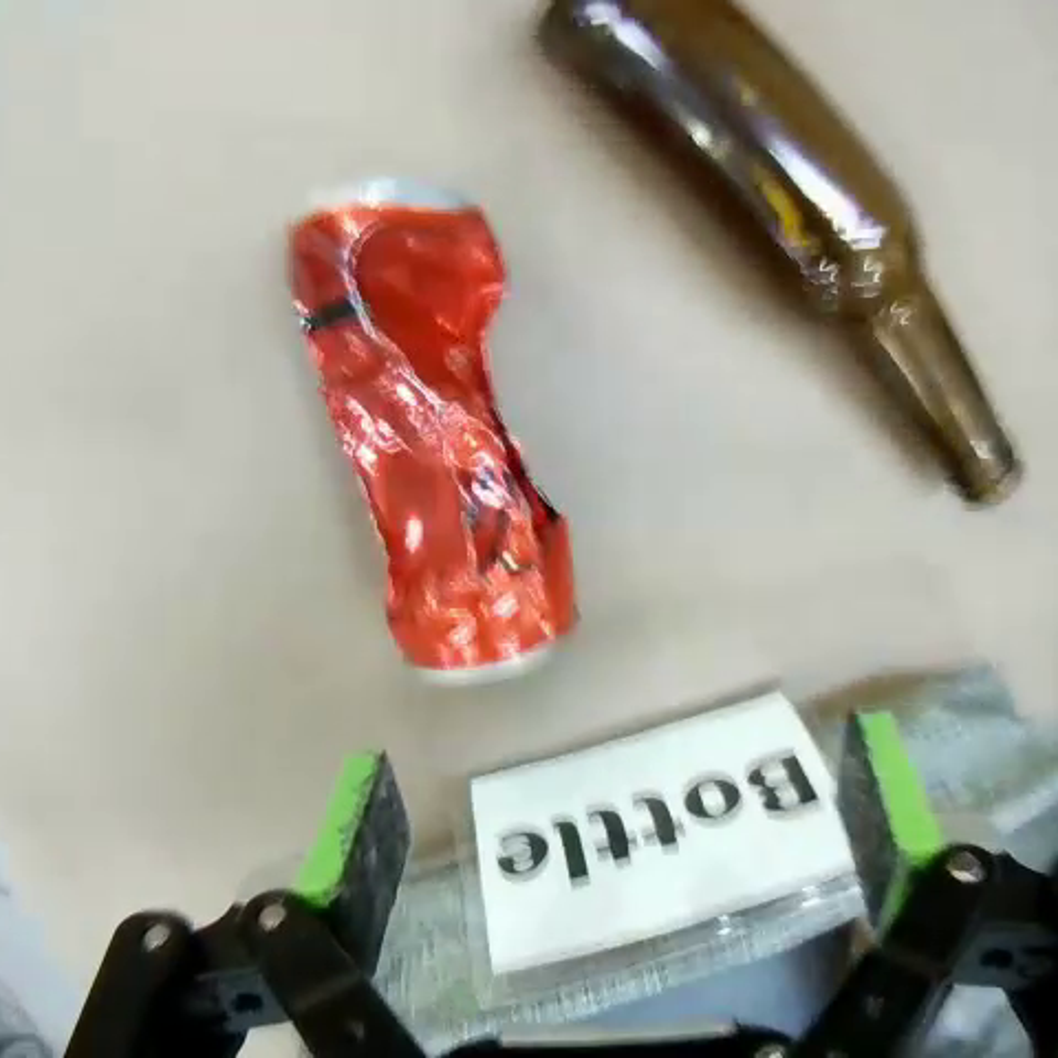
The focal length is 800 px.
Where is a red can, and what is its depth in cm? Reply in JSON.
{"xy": [435, 472], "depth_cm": 19.5}
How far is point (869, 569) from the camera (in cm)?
24.8
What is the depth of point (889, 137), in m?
0.219
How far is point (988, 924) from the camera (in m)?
0.079
